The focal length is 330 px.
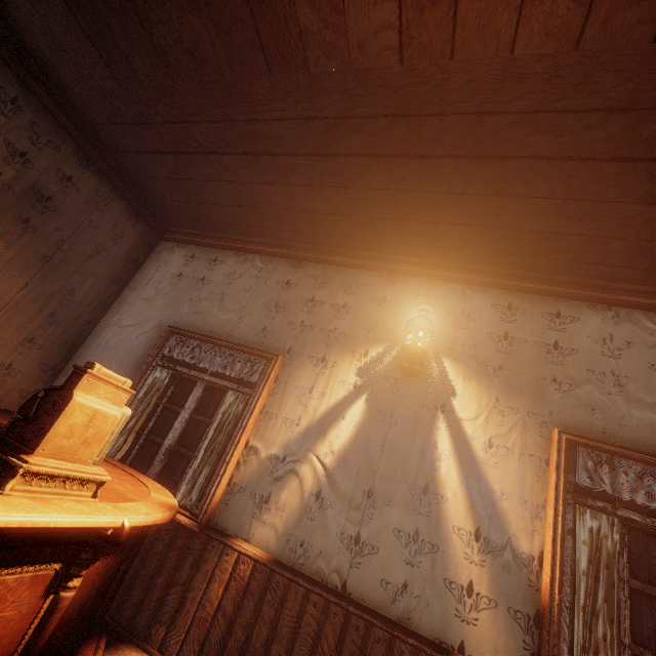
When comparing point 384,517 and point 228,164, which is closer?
point 384,517

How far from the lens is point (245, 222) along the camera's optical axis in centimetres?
417

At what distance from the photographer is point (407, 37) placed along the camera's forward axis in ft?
6.57

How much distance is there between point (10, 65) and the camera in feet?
9.95

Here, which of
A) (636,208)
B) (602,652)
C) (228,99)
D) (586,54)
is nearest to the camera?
(586,54)

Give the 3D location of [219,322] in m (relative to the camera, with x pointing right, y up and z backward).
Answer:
(-1.28, 0.07, -3.88)

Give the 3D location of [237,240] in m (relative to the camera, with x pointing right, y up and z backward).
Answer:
(-1.23, 1.19, -4.45)

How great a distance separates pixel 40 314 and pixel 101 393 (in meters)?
2.90

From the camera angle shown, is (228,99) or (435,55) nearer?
(435,55)

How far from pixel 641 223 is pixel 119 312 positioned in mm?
5475

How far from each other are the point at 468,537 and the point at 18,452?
272 cm

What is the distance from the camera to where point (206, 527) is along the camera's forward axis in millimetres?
2736

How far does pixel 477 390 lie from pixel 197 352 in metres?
2.87

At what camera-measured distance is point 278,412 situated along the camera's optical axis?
10.3ft

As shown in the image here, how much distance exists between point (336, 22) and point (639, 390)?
11.3ft

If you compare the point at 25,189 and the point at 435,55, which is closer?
the point at 435,55

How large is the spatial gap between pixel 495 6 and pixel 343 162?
1.40 metres

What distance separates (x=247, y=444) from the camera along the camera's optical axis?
3.05m

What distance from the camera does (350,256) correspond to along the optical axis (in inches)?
153

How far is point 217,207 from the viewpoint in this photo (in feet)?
13.4

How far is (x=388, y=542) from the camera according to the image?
8.00 feet

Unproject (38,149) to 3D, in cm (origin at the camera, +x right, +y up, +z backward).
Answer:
(-299, 185, -339)

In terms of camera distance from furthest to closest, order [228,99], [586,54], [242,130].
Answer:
[242,130], [228,99], [586,54]
